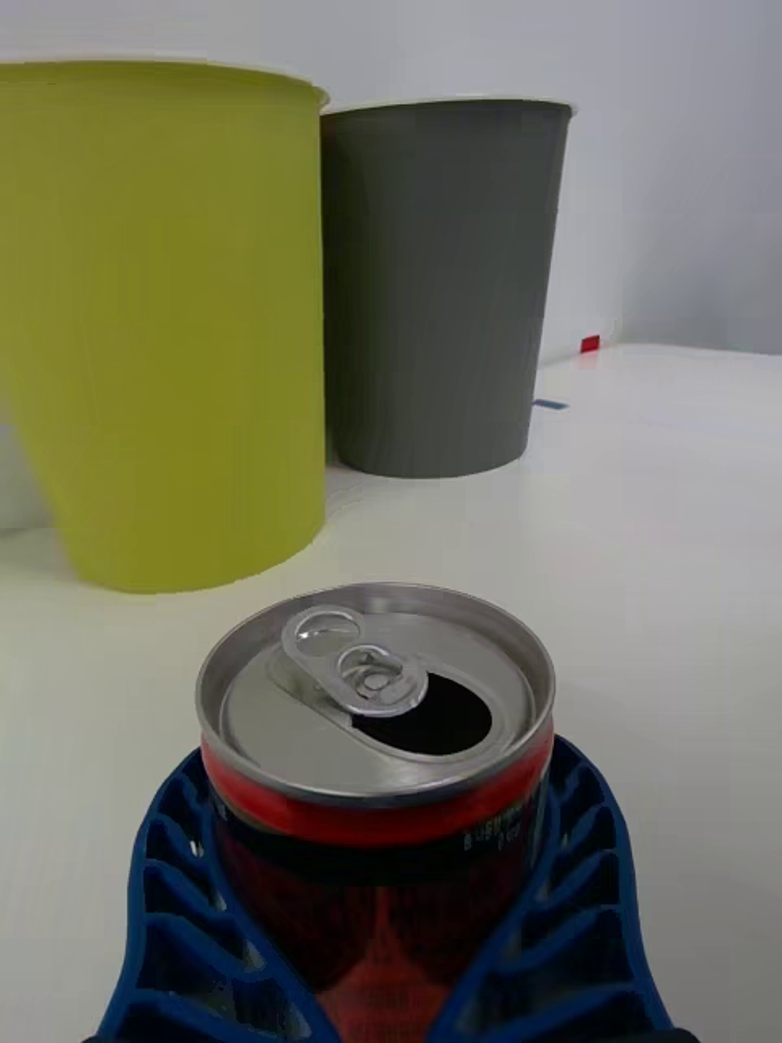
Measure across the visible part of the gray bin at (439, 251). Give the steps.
Actual span ≈ 22.4 cm
Edges: (447, 101), (447, 475)
Span in the image = 475 - 101 = 374 px
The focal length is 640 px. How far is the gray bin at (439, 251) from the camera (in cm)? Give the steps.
Depth = focal length × actual span / span in the image = 640 × 22.4 / 374 = 38.3 cm
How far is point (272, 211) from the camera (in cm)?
28.0
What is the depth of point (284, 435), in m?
0.331
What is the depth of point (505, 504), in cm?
41.0
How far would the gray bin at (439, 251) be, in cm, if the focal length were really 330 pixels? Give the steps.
Depth = focal length × actual span / span in the image = 330 × 22.4 / 374 = 19.8 cm
